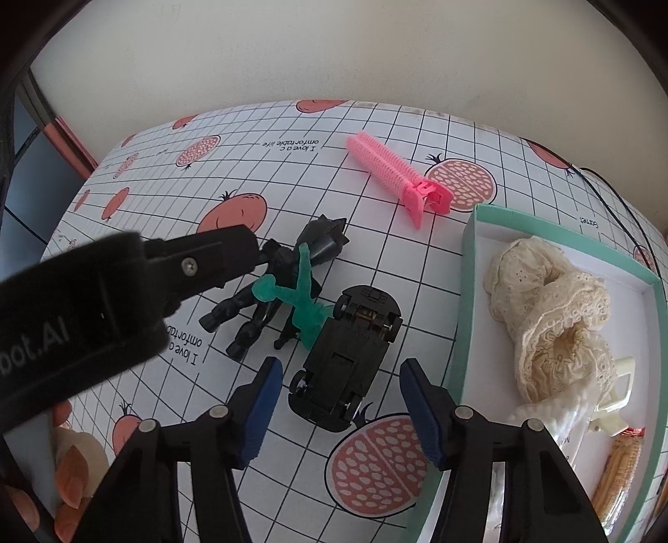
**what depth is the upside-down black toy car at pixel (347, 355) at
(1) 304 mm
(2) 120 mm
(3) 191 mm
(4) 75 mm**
(2) 120 mm

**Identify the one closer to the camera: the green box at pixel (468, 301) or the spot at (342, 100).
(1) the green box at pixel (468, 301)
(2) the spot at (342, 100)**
(1) the green box at pixel (468, 301)

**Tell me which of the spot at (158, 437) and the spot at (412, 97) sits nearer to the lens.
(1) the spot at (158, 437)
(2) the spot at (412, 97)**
(1) the spot at (158, 437)

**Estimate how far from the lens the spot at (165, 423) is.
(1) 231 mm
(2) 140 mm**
(2) 140 mm

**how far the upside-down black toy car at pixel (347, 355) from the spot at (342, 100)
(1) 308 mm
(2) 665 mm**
(1) 308 mm

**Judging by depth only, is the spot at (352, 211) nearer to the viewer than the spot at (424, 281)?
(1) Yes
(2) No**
(2) No

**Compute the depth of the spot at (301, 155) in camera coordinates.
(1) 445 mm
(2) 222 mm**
(2) 222 mm

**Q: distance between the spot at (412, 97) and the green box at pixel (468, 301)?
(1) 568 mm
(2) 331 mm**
(2) 331 mm

